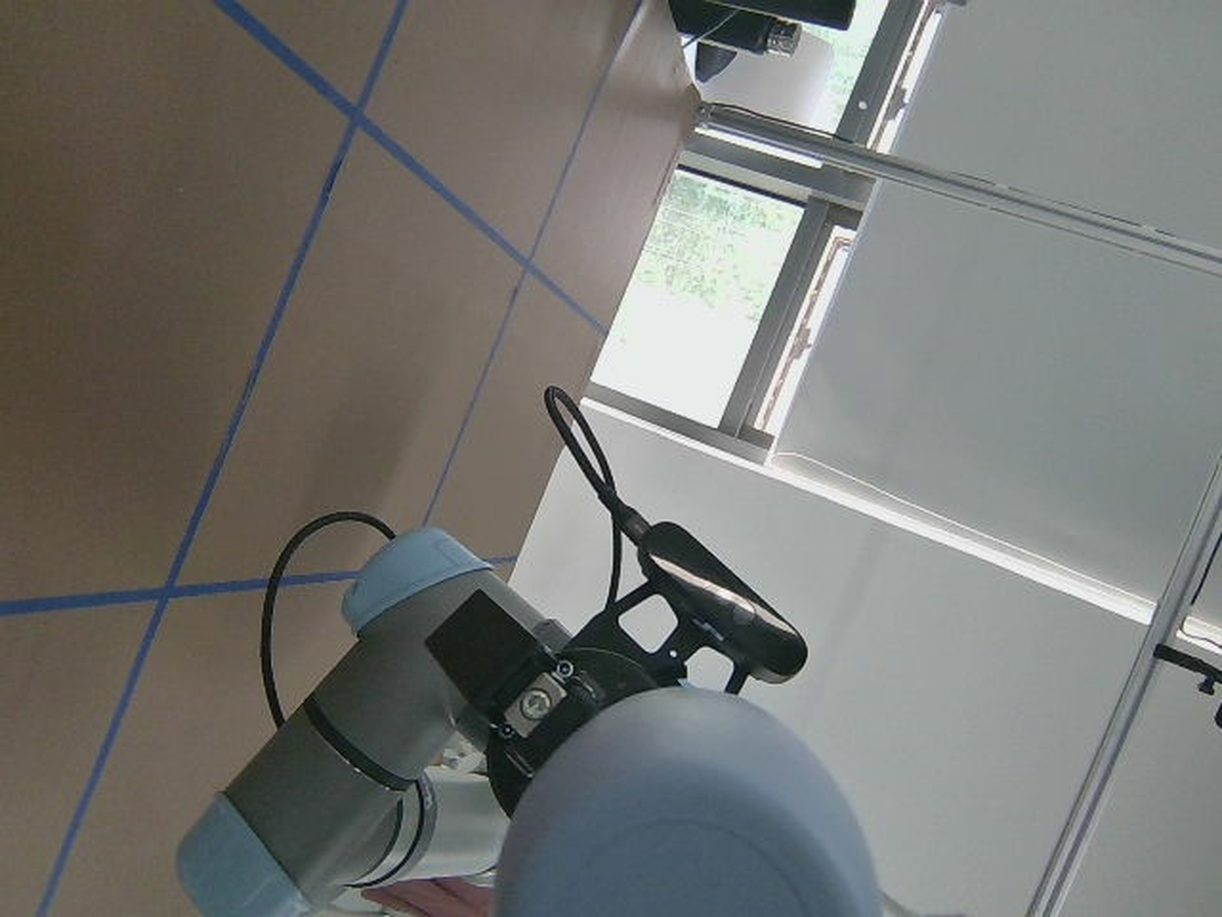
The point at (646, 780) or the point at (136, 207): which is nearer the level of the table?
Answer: The point at (136, 207).
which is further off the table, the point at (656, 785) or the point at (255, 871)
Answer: The point at (656, 785).
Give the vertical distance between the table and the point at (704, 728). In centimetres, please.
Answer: 43.5 cm.
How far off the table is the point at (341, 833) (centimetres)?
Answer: 28.0 cm.
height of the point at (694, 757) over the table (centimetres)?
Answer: 43.7 cm.
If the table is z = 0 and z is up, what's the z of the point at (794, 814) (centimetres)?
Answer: 46.6 cm.
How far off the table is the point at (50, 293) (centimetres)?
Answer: 0.0 cm.
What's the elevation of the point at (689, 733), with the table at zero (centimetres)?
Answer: 43.2 cm.
